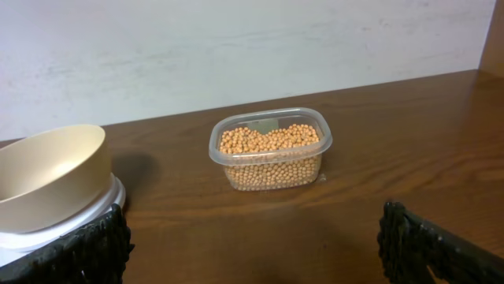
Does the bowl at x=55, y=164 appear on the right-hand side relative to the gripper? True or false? false
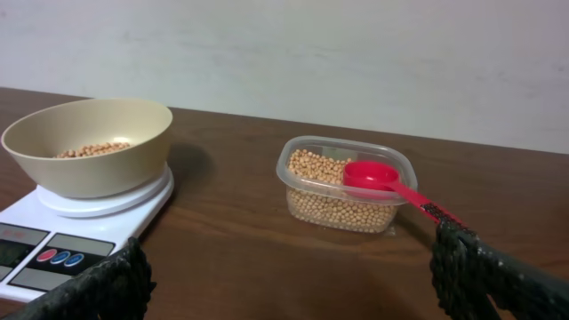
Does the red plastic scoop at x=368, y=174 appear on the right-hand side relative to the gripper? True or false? true
